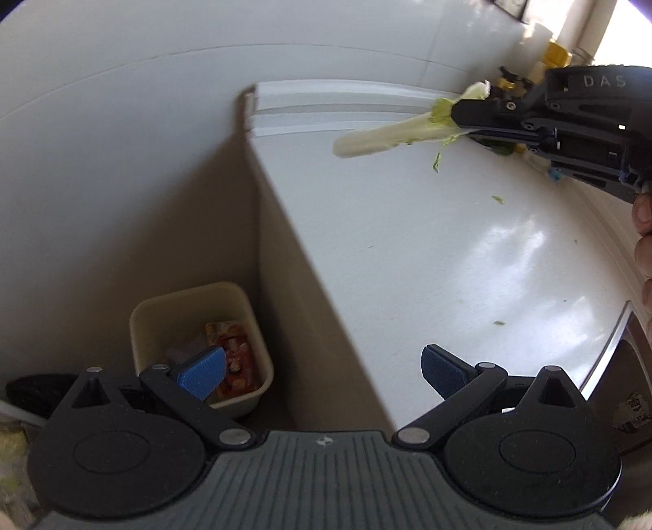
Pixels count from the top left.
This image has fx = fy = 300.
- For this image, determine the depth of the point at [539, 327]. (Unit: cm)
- 25.0 centimetres
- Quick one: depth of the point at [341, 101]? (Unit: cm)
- 33.4 centimetres
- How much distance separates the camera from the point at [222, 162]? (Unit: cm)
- 34.8 centimetres
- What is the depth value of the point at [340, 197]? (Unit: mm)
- 292 millimetres
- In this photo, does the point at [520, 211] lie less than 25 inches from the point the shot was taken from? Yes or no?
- yes
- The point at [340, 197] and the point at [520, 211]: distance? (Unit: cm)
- 27.3 centimetres
